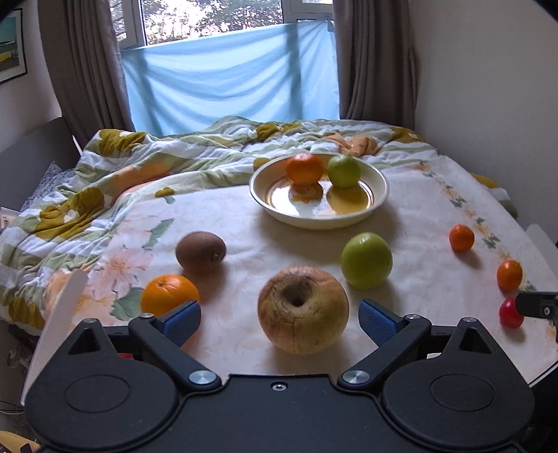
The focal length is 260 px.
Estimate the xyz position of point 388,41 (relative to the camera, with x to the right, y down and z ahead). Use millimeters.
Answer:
(596, -1110, 1007)

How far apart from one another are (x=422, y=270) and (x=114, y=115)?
1633 mm

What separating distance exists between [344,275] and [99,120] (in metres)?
1.595

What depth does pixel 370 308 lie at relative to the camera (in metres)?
0.124

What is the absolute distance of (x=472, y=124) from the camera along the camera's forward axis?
776mm

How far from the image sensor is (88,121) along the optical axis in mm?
1107

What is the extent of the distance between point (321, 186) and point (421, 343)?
1.103 feet

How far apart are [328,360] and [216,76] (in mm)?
1575

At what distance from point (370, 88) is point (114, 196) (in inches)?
54.20

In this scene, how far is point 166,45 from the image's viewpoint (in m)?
1.085

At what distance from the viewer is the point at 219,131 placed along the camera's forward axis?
1167 mm

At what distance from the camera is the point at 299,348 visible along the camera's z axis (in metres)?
0.175

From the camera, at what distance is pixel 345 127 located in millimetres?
1152

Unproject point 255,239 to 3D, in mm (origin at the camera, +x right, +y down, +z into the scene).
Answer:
(-30, -5, 320)

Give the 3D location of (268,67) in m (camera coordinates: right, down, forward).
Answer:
(-0.065, -1.027, 1.265)

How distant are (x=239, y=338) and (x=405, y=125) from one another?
5.003 feet

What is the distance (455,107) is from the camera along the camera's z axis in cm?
84.9

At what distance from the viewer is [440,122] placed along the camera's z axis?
997mm

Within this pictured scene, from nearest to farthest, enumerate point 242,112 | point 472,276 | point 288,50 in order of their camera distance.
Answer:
1. point 472,276
2. point 288,50
3. point 242,112

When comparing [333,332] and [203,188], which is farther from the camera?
[203,188]

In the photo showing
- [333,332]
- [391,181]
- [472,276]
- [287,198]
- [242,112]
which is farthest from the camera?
[242,112]

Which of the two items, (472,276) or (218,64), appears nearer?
(472,276)
